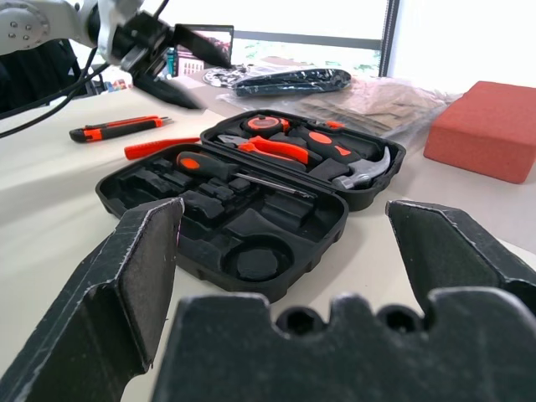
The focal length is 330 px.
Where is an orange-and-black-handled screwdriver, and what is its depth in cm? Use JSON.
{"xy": [123, 127], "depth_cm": 53.0}
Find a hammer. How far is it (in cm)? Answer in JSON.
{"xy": [365, 169], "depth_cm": 36.9}
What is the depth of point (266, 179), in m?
0.358
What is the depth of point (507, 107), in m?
0.443
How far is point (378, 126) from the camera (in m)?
0.482
